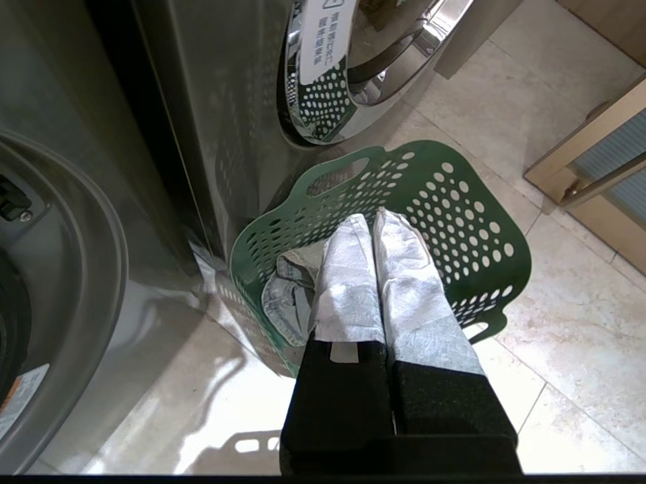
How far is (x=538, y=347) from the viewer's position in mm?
910

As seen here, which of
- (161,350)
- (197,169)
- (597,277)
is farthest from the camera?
(597,277)

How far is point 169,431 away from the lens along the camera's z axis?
0.771m

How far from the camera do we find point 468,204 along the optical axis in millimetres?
692

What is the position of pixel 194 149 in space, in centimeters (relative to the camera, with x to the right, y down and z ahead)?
(-11.1, -8.0, 38.0)

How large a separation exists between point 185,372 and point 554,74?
3.925ft

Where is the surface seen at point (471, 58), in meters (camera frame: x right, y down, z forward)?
(0.400, -0.494, 1.153)

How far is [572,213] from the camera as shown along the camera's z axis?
1022mm

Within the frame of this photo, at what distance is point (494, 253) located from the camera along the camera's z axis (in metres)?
0.678

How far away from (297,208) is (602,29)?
47.28 inches

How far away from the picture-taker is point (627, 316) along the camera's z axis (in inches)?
38.26

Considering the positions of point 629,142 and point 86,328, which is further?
point 629,142

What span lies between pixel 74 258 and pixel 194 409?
498 millimetres

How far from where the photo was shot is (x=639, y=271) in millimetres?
1011

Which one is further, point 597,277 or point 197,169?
point 597,277

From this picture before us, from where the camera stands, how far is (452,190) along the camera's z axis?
708 mm

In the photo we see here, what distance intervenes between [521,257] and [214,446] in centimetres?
60.9

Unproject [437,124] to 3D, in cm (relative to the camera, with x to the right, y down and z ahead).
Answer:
(28.8, -29.6, 108.0)

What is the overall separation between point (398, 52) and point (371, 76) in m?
0.061

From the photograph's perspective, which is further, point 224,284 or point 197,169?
point 224,284

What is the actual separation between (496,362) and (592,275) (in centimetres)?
33.4

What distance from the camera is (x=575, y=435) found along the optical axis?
86.5cm

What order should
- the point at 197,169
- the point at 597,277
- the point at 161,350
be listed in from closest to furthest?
the point at 197,169
the point at 161,350
the point at 597,277
